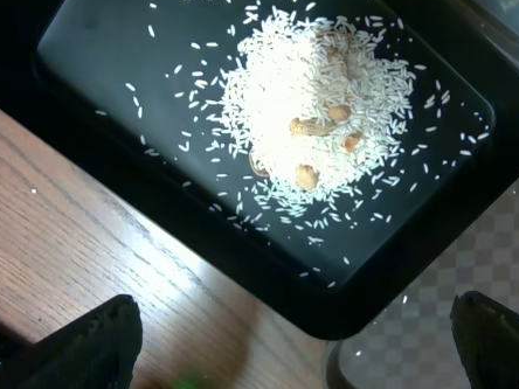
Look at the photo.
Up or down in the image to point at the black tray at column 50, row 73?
Up.
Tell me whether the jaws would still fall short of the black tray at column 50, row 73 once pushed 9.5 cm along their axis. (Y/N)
Y.
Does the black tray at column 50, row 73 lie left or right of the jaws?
Left.
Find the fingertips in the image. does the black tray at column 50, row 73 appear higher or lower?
Higher.
